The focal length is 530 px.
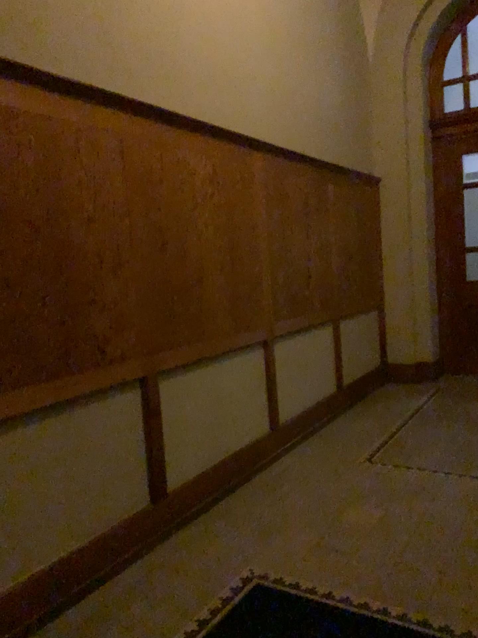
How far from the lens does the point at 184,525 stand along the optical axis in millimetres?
2910

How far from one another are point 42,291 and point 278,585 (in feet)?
5.29

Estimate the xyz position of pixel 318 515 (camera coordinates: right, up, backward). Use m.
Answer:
(0.44, -1.12, -2.94)

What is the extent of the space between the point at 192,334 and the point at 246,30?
2.20m

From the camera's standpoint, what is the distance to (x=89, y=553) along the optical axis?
2.42m

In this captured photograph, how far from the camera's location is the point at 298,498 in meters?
3.16

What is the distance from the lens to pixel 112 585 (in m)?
2.40

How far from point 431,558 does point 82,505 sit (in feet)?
5.29

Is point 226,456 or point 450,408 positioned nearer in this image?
point 226,456

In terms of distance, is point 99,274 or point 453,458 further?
point 453,458

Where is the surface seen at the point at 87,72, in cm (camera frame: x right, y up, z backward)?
(-70, 111, -248)

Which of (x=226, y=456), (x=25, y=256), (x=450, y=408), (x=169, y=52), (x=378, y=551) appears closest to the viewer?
(x=25, y=256)

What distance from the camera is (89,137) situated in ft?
7.99

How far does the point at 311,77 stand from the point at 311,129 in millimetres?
484

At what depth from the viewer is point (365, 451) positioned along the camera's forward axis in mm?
3852

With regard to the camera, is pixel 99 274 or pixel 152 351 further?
pixel 152 351

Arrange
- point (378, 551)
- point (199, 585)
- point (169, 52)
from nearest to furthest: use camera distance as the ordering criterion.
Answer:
point (199, 585) < point (378, 551) < point (169, 52)

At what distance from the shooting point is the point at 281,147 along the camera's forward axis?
405 cm

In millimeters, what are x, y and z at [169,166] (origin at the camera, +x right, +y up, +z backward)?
(-376, 793, -2926)

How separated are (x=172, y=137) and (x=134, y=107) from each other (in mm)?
304

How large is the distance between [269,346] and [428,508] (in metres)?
1.48

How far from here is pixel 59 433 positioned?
7.58 ft

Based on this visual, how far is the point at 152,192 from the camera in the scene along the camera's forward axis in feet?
9.18
